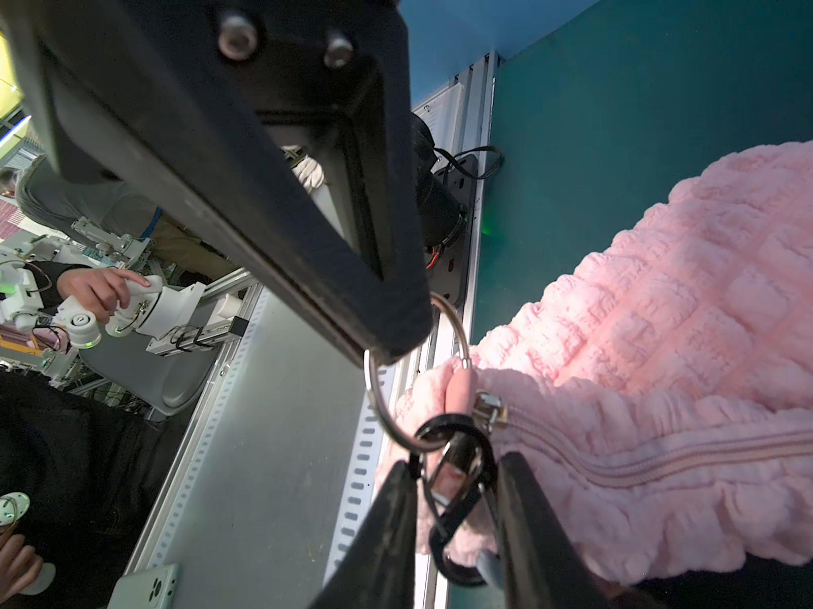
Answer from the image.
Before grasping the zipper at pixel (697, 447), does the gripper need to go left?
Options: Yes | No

No

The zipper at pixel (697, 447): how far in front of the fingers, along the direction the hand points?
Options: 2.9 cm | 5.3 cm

2.9 cm

